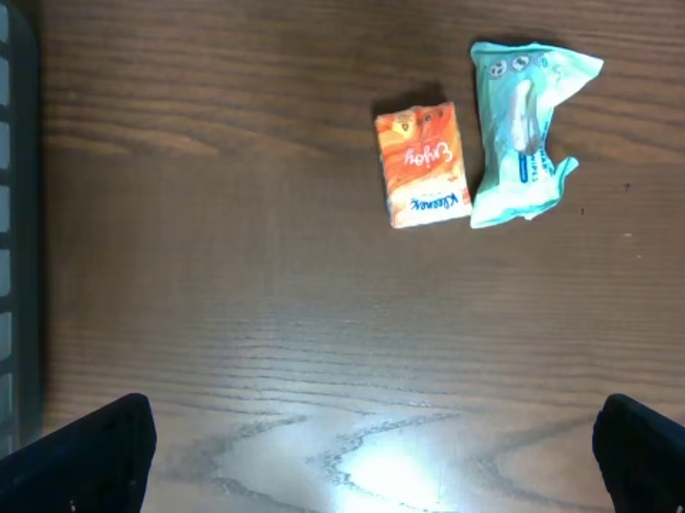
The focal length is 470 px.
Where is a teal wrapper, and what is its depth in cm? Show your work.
Pixel: (535, 73)
Endpoints: (537, 44), (537, 214)
Size in the image = 214 - 44 = 170 px
True size ~ 10.6 cm
Depth = focal length * true size / size in the image = 470 * 10.6 / 170 = 29.3 cm
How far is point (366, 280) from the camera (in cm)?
32.5
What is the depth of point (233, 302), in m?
0.32
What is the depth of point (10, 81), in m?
0.27
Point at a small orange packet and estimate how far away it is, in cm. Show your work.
Pixel: (418, 130)
Endpoints: (413, 107), (432, 221)
Size in the image = sqrt((432 - 413)**2 + (221 - 107)**2) = 116 px
True size ~ 7.5 cm
Depth = focal length * true size / size in the image = 470 * 7.5 / 116 = 30.4 cm
